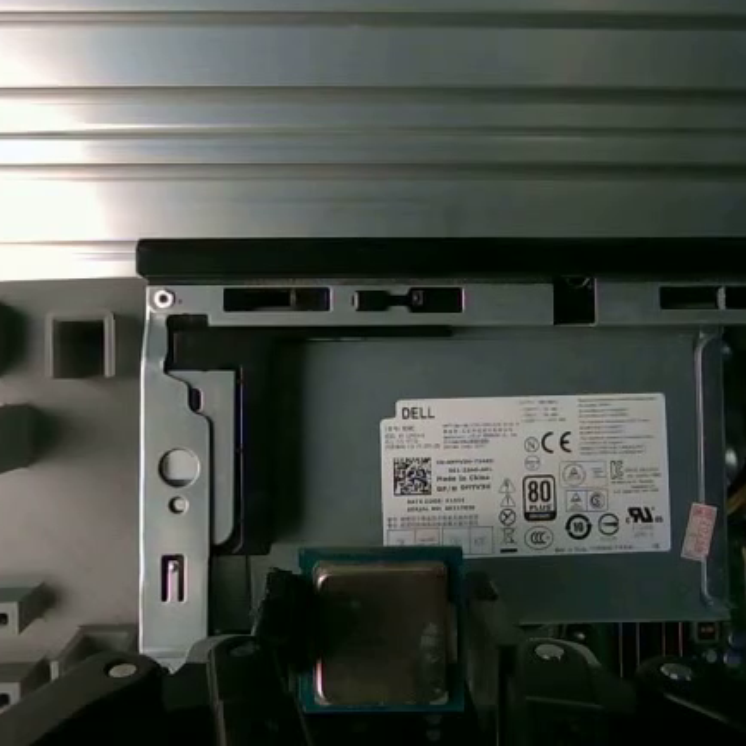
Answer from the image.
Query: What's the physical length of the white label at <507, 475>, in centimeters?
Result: 7.6 cm.
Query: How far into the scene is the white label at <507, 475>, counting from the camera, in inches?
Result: 7.1 in.
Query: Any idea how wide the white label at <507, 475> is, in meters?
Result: 0.042 m.
